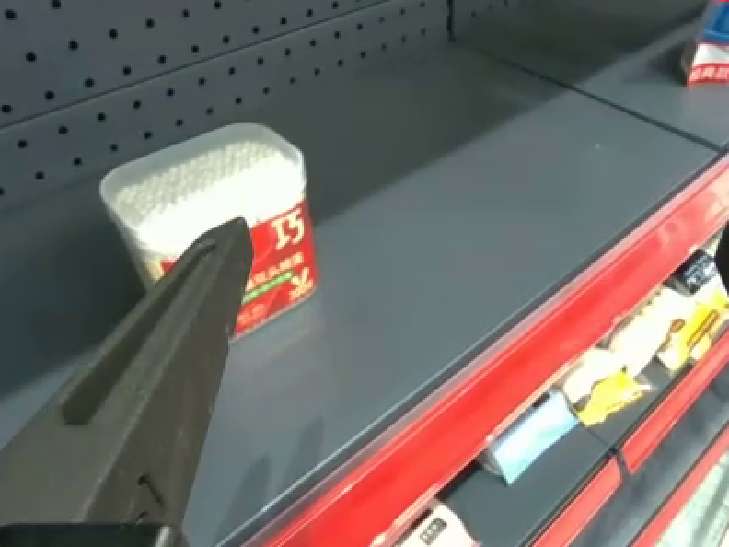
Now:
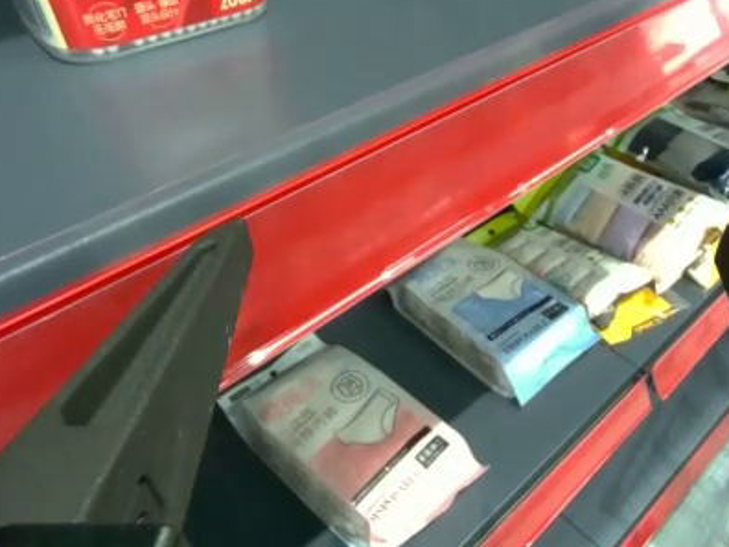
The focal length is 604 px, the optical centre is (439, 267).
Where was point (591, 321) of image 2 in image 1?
[571, 406]
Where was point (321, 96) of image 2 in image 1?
[365, 398]
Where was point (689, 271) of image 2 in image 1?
[658, 354]
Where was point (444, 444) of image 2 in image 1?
[443, 525]
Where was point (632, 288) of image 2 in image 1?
[606, 375]
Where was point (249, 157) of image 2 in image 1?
[325, 463]
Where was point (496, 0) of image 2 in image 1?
[481, 280]
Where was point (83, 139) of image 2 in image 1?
[217, 438]
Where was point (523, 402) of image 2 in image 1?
[511, 480]
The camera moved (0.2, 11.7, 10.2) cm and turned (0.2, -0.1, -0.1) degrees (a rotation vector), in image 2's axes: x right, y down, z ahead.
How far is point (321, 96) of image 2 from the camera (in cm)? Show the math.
Match in image 1: (365, 398)
Lens distortion: small
Corrected for the turn = (365, 398) rotated by (-0.2, 0.1, 0.1) degrees = (366, 400)
Disparity in y = 400 - 96 = 304 px
Pixels from centre = 400 - 267 = 133 px
Depth = (focal length × move down - pixels from centre × move ahead) / disparity = (604 × 11.7 - 133 × 10.2) / 304 = (7066.8 - 1356.6) / 304 = 5710.2 / 304 = 18.8 cm
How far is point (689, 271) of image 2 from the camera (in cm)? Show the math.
Match in image 1: (658, 354)
Lens distortion: small
Corrected for the turn = (658, 354) rotated by (-0.2, 0.1, 0.1) degrees = (659, 357)
Disparity in y = 357 - 271 = 86 px
Pixels from centre = 357 - 267 = 90 px
Depth = (focal length × move down - pixels from centre × move ahead) / disparity = (604 × 11.7 - 90 × 10.2) / 86 = (7066.8 - 918) / 86 = 6148.8 / 86 = 71.5 cm
